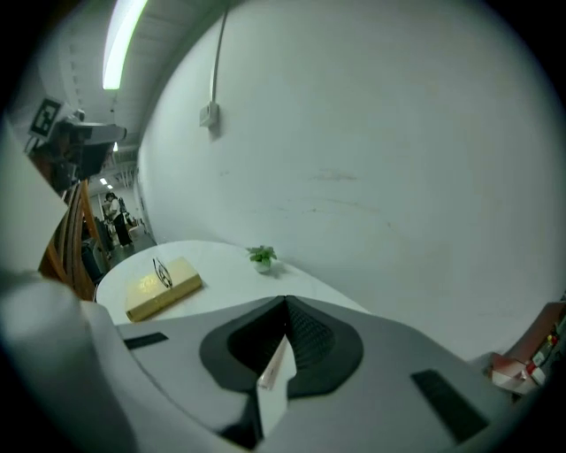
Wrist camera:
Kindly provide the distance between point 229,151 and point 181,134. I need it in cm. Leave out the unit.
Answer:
55.8
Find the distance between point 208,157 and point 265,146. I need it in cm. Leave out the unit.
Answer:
34.2
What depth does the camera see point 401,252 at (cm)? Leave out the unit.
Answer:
25.6
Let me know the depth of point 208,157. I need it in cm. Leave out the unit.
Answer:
51.6
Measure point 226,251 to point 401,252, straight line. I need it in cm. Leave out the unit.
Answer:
58.6
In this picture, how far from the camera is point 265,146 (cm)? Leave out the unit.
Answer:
36.0
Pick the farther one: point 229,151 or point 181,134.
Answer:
point 181,134
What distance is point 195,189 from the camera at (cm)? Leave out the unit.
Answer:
64.7
